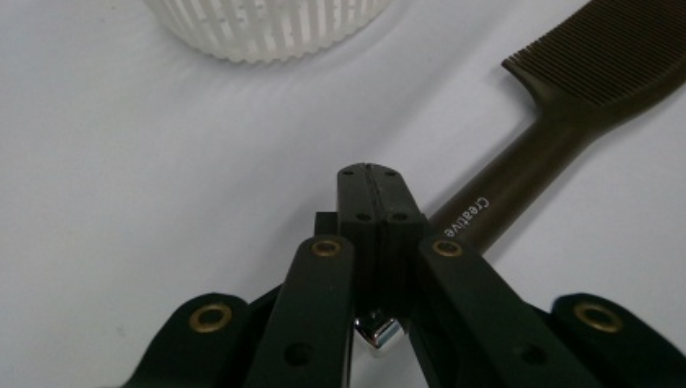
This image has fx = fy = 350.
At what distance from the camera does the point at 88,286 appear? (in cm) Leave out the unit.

11.1

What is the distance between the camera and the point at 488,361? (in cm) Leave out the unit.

4.7

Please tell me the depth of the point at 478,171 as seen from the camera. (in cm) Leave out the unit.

12.9

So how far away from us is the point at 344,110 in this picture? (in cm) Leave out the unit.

13.9

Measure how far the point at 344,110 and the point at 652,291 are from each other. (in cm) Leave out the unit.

12.0

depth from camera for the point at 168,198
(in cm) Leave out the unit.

12.3

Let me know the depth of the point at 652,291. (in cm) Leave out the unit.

11.2

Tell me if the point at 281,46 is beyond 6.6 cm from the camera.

Yes

